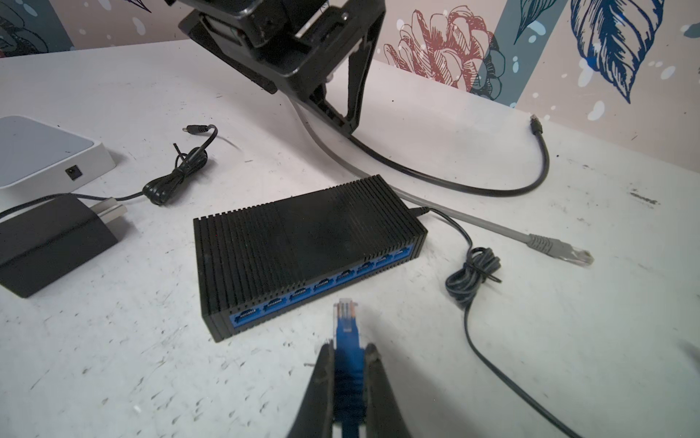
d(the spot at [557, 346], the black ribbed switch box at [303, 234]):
0.171 metres.
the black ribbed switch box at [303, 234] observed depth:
0.158 metres.
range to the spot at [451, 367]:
0.137 metres.
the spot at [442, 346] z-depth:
0.144 metres.
